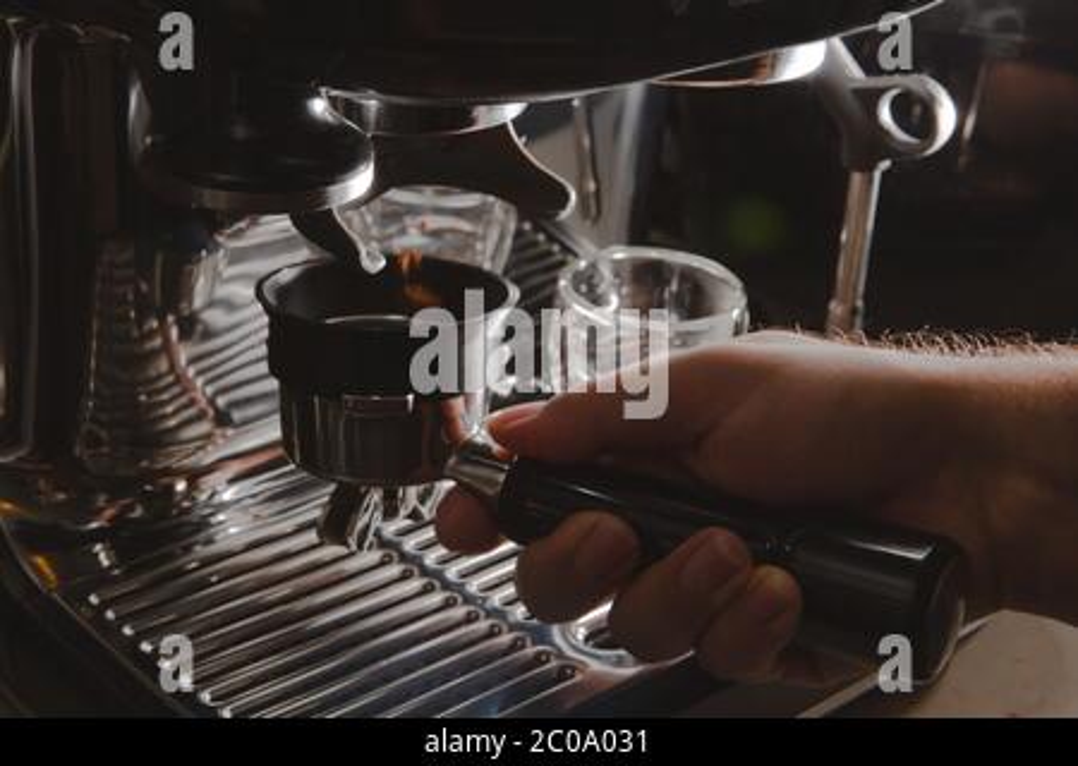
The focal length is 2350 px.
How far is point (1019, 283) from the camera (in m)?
0.93
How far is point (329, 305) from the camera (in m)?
0.66
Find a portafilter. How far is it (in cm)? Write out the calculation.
Pixel: (533, 499)
Edges: (274, 336), (959, 628)
Size in pixels = √((959 − 274)² + (628 − 336)²) = 745 px
Real size ≈ 19.4 cm
Depth = focal length × real size ÷ size in pixels = 2350 × 19.4 ÷ 745 = 61.2 cm
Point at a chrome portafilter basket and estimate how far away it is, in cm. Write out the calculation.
Pixel: (382, 379)
Edges: (346, 544), (406, 257)
Size in pixels = √((406 − 346)² + (544 − 257)²) = 293 px
Real size ≈ 7.9 cm
Depth = focal length × real size ÷ size in pixels = 2350 × 7.9 ÷ 293 = 63.4 cm
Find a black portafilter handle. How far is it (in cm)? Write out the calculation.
Pixel: (801, 542)
Edges: (451, 460), (964, 613)
Size in pixels = √((964 − 451)² + (613 − 460)²) = 535 px
Real size ≈ 12.9 cm
Depth = focal length × real size ÷ size in pixels = 2350 × 12.9 ÷ 535 = 56.7 cm
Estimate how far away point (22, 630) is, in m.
0.65
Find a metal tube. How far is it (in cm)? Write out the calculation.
Pixel: (854, 254)
Edges: (842, 333), (870, 171)
Size in pixels = √((870 − 842)² + (333 − 171)²) = 164 px
Real size ≈ 5.5 cm
Depth = focal length × real size ÷ size in pixels = 2350 × 5.5 ÷ 164 = 78.8 cm
